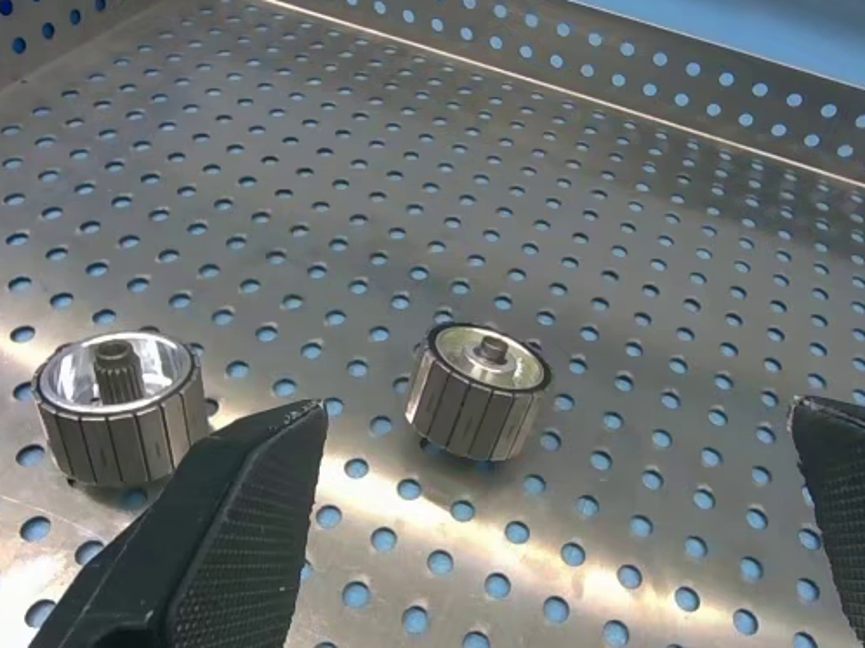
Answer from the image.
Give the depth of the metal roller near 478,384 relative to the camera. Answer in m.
0.177 m
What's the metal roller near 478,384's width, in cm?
3.5 cm
